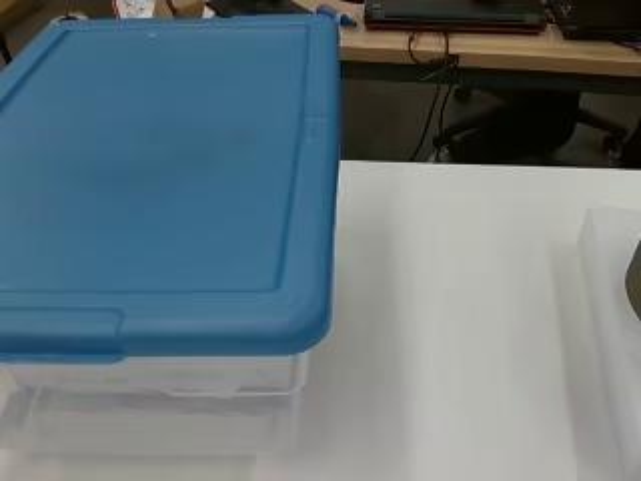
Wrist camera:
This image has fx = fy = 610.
Length of the straight line joining the lid seen at 161,171 and the surface at 317,277? Answer: Approximately 6.1 in.
So how far away from us is the surface at 495,271 in this picture? Answer: Approximately 24.8 in.
